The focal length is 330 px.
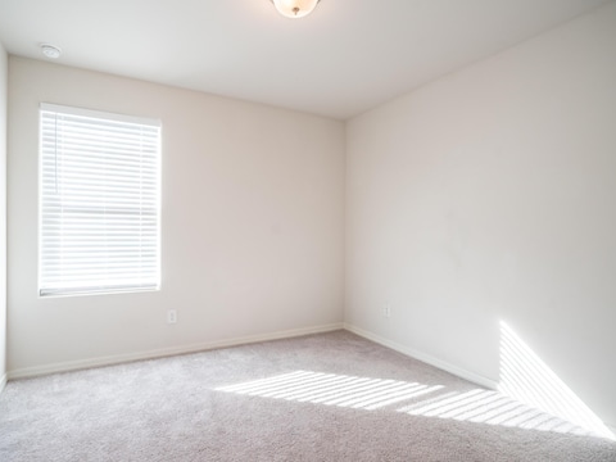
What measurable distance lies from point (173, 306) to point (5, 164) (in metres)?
1.80

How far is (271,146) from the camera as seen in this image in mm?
3714

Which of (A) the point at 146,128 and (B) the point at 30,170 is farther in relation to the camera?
(A) the point at 146,128

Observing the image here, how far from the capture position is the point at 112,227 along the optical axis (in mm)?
2855

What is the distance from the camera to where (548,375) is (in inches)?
97.3

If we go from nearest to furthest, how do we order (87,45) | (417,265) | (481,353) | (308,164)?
(87,45) < (481,353) < (417,265) < (308,164)

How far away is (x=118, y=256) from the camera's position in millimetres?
2885

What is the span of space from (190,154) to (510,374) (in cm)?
328

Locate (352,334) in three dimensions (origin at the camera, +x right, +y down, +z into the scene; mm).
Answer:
(496, 1215, 3998)

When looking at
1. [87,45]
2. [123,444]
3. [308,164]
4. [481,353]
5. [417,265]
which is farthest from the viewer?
[308,164]

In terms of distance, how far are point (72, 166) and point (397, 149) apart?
10.2ft

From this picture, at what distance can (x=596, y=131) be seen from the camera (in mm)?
2275

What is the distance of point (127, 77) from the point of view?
9.50 ft

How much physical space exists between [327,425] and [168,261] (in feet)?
6.57

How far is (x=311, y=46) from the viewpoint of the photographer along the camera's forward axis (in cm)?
256

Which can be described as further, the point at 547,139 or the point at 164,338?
the point at 164,338

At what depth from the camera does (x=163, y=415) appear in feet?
6.81

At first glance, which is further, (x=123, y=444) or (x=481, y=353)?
(x=481, y=353)

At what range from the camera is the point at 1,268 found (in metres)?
2.29

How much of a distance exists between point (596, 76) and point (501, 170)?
2.44 feet

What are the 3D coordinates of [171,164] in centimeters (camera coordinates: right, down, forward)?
(-134, -64, 311)

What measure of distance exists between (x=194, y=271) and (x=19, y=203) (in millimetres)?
1549

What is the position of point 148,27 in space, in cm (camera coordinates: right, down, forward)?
(-111, -141, 220)
